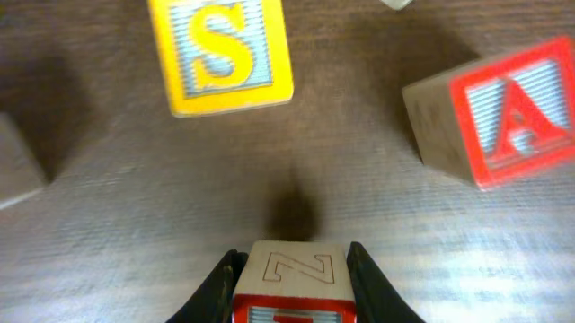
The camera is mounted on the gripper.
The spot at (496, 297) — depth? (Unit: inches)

4.5 in.

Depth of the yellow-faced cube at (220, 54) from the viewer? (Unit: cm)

7.1 cm.

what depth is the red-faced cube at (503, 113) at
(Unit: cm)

7.3 cm.

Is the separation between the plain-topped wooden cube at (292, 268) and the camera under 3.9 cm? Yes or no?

No.

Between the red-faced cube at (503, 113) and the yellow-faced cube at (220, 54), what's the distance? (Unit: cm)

7.2 cm.

